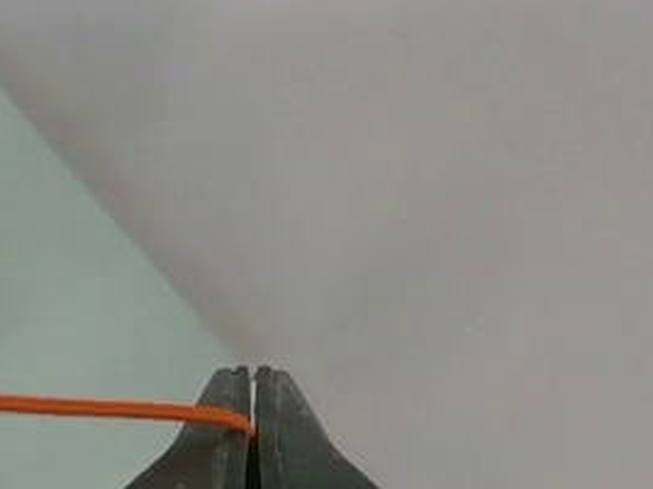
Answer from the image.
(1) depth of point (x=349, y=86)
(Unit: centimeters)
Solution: I'd say 53 centimetres.
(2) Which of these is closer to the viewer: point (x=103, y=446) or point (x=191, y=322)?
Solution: Point (x=103, y=446) is nearer.
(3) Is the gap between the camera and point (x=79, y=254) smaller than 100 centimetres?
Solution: Yes
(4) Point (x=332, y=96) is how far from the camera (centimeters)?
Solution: Roughly 53 centimetres.
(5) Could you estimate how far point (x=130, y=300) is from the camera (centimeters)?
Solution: I'd say 58 centimetres.
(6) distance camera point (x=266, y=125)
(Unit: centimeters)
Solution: Looks like 56 centimetres.
